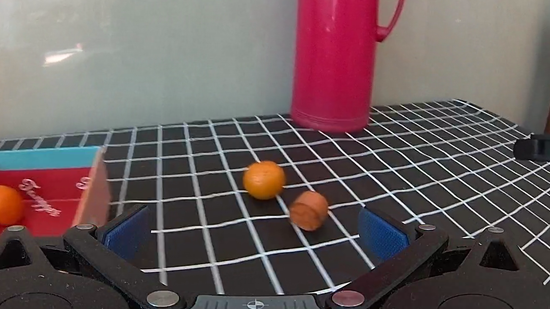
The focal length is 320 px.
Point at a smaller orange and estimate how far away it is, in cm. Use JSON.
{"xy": [264, 180], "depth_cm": 29.1}
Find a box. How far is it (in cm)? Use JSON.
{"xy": [62, 185], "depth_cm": 27.1}
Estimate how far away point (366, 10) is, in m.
0.42
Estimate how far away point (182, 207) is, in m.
0.29
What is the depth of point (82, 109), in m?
0.47
